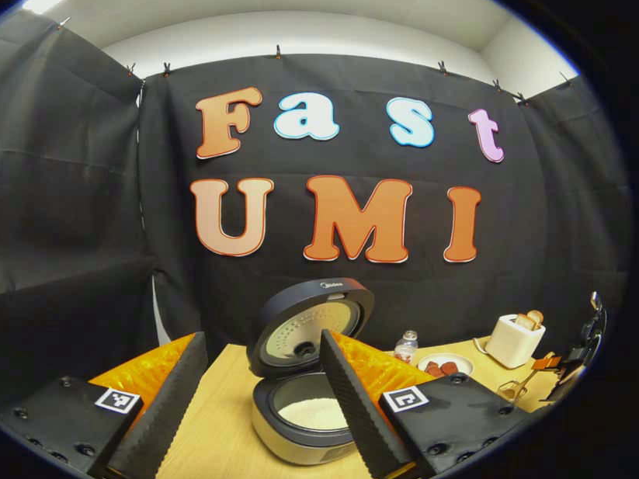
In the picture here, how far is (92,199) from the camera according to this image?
0.532 m

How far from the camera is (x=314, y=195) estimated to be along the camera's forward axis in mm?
804

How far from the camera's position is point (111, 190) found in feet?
2.055

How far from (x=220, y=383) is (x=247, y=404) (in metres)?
0.129

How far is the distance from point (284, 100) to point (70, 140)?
776 millimetres

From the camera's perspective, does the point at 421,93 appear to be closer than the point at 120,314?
No

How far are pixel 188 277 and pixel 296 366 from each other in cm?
69.9

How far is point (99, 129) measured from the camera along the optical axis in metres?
0.529

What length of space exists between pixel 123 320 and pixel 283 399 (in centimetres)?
68.1

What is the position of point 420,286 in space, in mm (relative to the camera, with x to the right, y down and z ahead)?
(380, 195, 851)

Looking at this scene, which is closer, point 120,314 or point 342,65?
point 120,314

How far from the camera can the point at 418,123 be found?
2.637 ft

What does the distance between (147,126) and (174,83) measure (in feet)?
0.863

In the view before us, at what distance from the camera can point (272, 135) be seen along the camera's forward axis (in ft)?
2.605

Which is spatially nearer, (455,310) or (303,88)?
(303,88)

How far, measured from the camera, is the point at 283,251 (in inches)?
32.49

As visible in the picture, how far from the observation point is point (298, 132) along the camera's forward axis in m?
0.798

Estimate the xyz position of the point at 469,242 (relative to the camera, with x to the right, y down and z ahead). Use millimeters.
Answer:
(597, 20, 847)

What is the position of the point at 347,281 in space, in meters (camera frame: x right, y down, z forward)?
(0.046, 0.074, 0.387)

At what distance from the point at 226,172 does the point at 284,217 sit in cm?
28.0

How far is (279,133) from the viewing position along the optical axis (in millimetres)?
795
